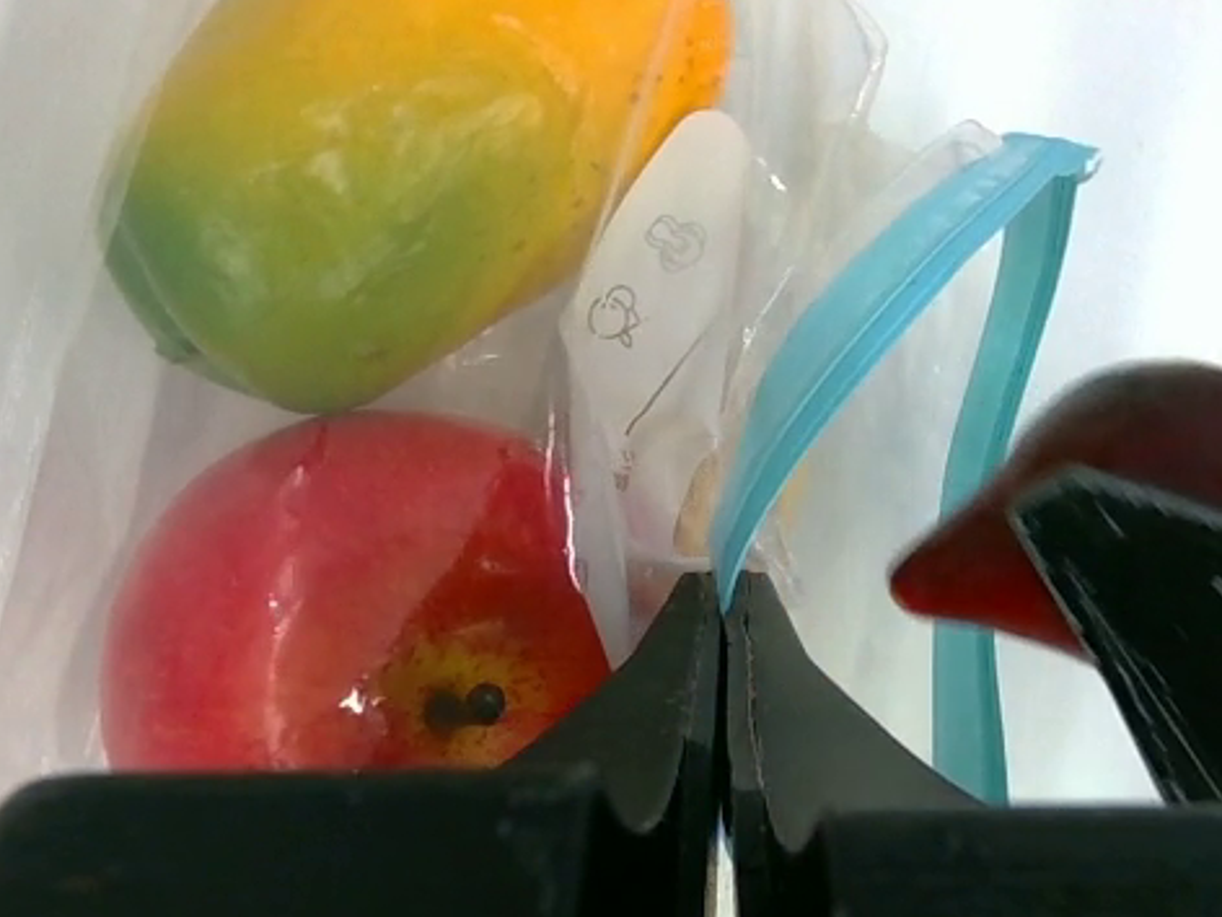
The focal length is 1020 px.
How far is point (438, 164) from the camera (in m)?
0.135
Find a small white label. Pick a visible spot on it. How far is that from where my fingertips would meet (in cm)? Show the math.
Where the fingertips would meet: at (723, 601), depth ≈ 14.9 cm
Small white label: at (643, 332), depth ≈ 15.8 cm
Ahead = object depth − fingertip depth = 15.8 − 14.9 = 0.9 cm
Right of the fingertips ≈ -1.2 cm
Down from the fingertips ≈ -4.1 cm
Straight-line distance = √(ahead² + right² + down²) = √(0.9² + (-1.2)² + (-4.1)²) = 4.4 cm
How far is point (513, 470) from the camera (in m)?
0.150
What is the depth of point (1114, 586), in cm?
13.4
